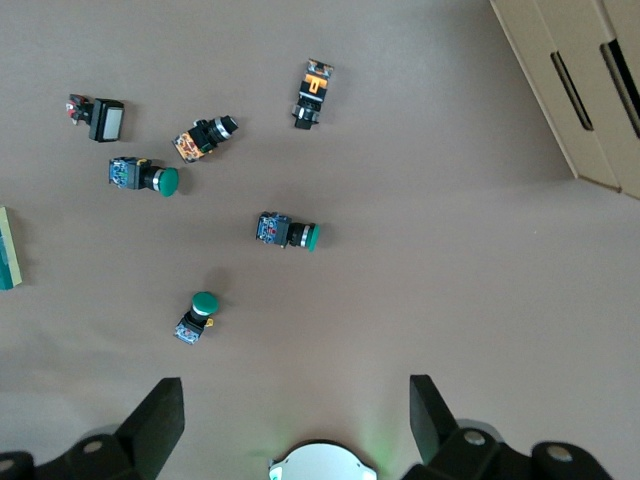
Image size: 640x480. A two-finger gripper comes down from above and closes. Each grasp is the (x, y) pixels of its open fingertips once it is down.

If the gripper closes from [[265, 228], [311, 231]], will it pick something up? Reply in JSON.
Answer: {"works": false, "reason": "too_narrow"}

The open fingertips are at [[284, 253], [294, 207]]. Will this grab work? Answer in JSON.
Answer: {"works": true}

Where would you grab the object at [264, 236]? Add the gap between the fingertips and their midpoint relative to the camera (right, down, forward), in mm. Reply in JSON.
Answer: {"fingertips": [[284, 250], [293, 209]], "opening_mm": 59, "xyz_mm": [-45, -15, 522]}

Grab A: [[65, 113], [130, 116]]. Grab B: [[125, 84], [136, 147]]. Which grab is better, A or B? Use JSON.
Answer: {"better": "A", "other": "misses"}

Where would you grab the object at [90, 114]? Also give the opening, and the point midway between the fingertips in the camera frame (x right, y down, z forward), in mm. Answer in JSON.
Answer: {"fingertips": [[89, 87], [105, 149]], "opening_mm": 75, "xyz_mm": [-282, -154, 483]}

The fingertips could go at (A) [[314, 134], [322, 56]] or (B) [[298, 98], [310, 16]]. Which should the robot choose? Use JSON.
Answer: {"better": "A", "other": "finger_hits_object"}

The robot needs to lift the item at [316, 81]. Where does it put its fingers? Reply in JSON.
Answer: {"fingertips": [[292, 89], [332, 104]]}

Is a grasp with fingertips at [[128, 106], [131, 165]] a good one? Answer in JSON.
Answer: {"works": false, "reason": "finger_hits_object"}

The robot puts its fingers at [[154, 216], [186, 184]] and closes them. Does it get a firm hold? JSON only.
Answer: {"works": false, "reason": "slips"}

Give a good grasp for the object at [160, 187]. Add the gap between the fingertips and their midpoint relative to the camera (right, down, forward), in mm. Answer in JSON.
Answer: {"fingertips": [[147, 194], [148, 151]], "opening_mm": 57, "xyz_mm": [-228, -90, 504]}

